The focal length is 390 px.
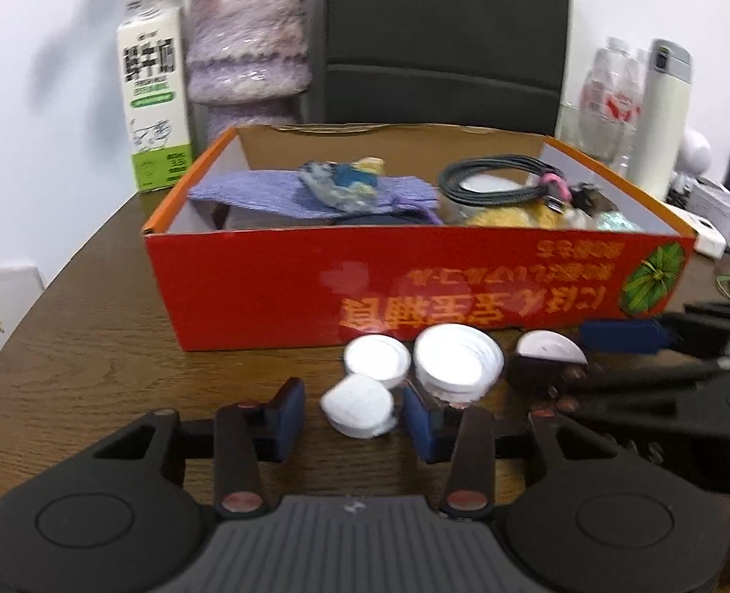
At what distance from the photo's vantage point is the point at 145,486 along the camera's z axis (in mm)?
56

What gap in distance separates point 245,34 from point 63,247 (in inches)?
20.30

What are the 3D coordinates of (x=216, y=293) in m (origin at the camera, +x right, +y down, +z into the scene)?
(-0.067, -0.001, 0.166)

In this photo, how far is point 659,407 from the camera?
92 mm

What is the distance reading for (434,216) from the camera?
195 millimetres

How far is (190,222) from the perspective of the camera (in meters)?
0.19

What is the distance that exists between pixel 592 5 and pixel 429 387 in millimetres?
571

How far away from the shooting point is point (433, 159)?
370 millimetres

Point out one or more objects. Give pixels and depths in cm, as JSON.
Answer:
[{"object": "purple cloth", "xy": [276, 195], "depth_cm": 21.7}, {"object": "red cardboard box", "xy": [267, 278], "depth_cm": 16.4}, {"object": "milk carton", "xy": [157, 94], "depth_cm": 32.7}, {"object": "wide threaded cap", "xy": [458, 359], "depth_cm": 17.3}, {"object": "white flask", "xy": [663, 114], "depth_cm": 31.8}, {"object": "small tilted cap", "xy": [357, 406], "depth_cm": 15.3}]

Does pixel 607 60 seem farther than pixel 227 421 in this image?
Yes

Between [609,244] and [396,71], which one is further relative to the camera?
[396,71]

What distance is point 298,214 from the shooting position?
0.658 ft

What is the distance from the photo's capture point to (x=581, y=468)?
0.207 ft

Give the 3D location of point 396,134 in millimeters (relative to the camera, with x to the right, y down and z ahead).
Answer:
(31, -157, 350)

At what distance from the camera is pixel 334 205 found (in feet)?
0.65

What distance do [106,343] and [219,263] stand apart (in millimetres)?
108

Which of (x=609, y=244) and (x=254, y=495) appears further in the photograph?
(x=609, y=244)

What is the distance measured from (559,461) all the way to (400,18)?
0.38 meters
